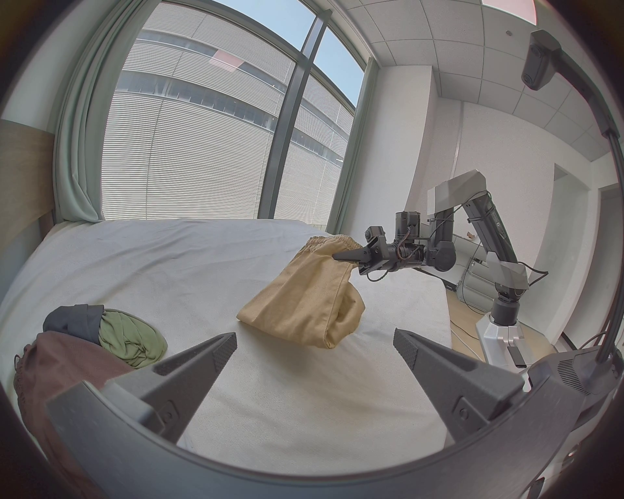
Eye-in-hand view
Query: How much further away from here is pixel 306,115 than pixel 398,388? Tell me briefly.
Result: Looks like 1.16 m.
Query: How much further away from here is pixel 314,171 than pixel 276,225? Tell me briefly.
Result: Looks like 0.46 m.
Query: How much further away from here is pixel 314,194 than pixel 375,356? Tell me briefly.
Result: Looks like 1.59 m.
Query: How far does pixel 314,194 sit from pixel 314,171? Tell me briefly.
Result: Roughly 0.27 m.
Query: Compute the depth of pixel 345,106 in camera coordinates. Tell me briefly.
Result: Depth: 1.78 m.
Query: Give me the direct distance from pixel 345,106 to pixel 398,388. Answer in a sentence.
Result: They're about 2.66 m apart.
